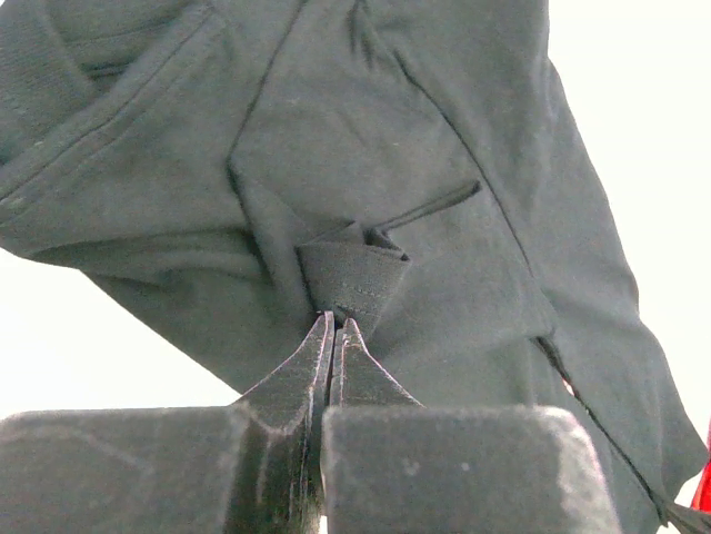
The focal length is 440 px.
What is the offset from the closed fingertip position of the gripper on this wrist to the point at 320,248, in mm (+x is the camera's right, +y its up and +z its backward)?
(-8, 28, -20)

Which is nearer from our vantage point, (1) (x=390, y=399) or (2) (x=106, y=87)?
(1) (x=390, y=399)

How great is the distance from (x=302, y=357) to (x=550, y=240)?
8.61 inches

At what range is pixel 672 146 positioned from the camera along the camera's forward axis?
0.37 meters

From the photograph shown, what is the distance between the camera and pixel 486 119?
224mm

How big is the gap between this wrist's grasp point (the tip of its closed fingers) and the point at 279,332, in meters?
0.04

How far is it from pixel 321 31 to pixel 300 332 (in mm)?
121

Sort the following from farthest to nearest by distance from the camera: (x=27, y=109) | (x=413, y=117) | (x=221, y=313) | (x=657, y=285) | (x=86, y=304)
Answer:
(x=657, y=285) → (x=413, y=117) → (x=221, y=313) → (x=86, y=304) → (x=27, y=109)

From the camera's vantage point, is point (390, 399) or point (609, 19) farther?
point (609, 19)

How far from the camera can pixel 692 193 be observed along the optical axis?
414mm

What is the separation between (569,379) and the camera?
32.5cm

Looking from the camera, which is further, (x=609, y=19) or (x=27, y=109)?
(x=609, y=19)

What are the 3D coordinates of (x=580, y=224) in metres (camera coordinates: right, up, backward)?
(0.148, 0.032, -0.288)

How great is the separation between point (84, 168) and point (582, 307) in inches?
11.98

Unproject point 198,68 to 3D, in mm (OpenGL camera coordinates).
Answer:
(-54, 69, -145)

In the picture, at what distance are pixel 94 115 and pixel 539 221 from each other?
0.757 feet

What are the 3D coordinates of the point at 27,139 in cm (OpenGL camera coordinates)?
(-9.3, 3.7, -12.1)

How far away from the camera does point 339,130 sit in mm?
183

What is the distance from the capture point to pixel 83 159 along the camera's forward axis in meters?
0.12

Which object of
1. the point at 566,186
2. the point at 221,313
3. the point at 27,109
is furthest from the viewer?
the point at 566,186

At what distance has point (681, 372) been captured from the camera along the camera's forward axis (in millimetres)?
472

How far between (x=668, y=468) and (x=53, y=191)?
0.62 meters

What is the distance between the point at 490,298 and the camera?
9.07 inches

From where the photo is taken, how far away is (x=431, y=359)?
0.22 metres

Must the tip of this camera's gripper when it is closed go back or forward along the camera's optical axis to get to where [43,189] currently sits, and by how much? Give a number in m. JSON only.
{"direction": "back", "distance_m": 0.031}

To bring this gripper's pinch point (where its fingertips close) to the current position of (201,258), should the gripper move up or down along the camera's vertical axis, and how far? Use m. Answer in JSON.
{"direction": "up", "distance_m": 0.024}

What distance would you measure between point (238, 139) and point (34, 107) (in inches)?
2.46
